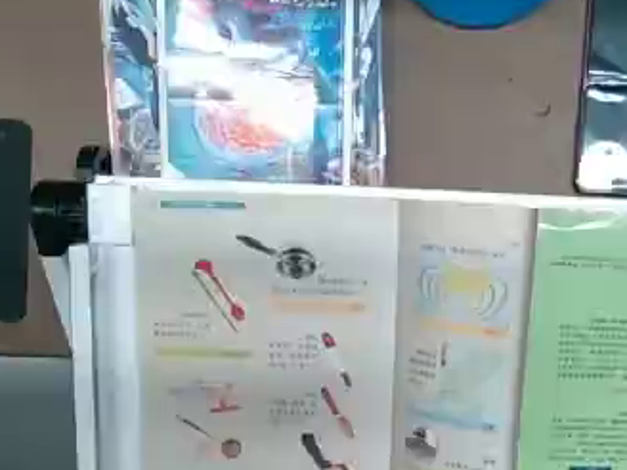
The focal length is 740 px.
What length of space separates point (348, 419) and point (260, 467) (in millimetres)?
68

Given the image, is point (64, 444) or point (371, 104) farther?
point (64, 444)

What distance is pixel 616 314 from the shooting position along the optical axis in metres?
0.398

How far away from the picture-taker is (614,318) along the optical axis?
0.399 m

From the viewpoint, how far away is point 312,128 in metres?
0.577

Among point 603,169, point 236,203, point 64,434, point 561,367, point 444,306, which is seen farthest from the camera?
point 64,434

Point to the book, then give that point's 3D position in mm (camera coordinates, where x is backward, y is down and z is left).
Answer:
[410,394], at (-452, 100, -60)

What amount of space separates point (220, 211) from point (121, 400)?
144 mm

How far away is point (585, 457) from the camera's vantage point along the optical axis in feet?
1.320

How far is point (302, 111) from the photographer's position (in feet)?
1.889

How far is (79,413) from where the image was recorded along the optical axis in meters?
0.495

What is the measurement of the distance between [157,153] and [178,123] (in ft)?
0.155

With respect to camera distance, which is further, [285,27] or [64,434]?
[64,434]

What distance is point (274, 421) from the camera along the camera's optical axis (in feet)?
1.570

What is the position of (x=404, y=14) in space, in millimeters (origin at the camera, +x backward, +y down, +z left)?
(-577, -166, -70)

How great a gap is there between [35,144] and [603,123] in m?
0.443

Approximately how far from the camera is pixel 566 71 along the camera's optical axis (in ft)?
1.845

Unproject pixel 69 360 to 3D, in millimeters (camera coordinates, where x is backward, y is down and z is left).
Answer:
(-619, 103, 197)
